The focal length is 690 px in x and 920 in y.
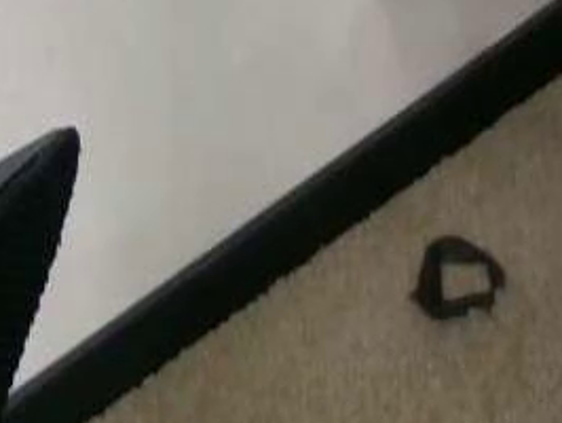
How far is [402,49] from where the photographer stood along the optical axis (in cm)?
52.7

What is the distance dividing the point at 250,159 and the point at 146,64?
9.7 centimetres

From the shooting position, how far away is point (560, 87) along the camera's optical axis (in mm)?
574

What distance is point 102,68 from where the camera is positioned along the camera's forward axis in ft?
1.48

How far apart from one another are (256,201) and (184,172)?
61 mm

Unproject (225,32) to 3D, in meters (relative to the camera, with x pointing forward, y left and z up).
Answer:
(0.471, 0.038, 0.092)

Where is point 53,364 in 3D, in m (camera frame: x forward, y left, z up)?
(0.519, 0.167, -0.085)

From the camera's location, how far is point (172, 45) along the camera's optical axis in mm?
462

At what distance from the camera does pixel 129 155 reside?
1.577 ft

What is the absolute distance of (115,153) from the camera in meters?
0.48

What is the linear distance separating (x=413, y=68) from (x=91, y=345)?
292mm

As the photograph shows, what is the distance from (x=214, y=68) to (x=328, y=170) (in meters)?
0.12

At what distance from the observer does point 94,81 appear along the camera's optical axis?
1.488 feet

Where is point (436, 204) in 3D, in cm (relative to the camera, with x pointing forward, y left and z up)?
(54.5, -12.4, 0.5)

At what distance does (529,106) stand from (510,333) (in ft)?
0.59

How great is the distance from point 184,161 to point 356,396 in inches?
6.75

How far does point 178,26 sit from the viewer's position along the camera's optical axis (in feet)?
1.50

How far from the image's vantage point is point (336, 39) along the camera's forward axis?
50.3cm
